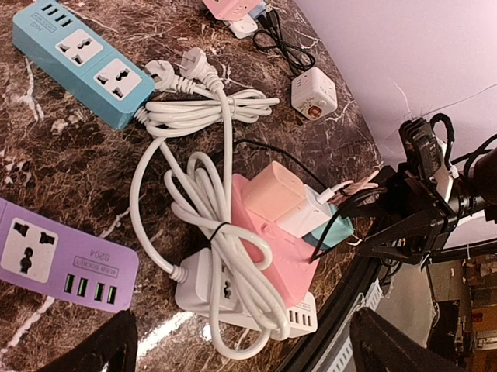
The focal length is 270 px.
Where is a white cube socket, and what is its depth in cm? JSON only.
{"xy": [313, 89], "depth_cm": 36.2}
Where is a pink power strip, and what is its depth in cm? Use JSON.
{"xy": [290, 273], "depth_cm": 22.5}
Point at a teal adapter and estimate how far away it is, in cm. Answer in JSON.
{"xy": [106, 81], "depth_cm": 19.4}
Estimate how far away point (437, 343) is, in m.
2.18
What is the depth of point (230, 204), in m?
0.23
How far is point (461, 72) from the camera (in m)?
0.44
